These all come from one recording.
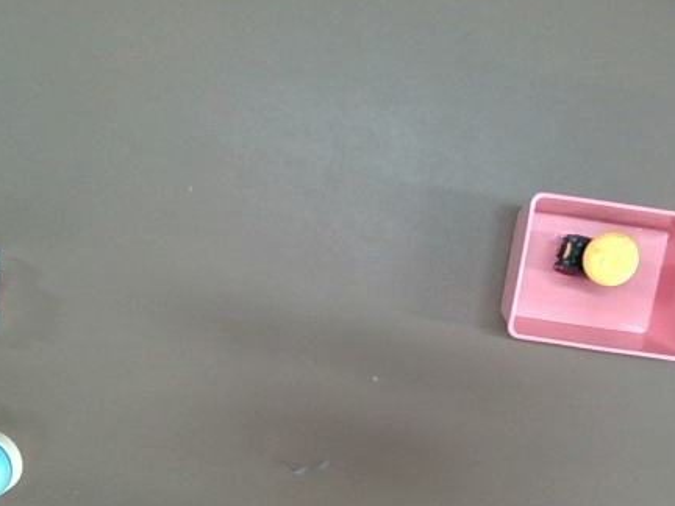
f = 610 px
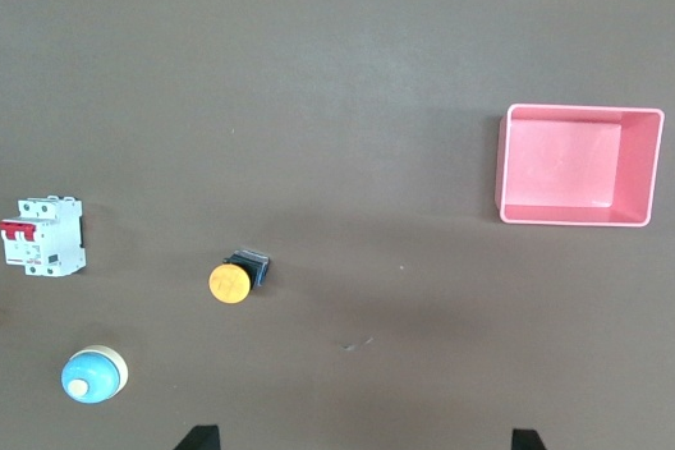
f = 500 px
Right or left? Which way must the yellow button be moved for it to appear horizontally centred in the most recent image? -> right
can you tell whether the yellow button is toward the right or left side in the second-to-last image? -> right
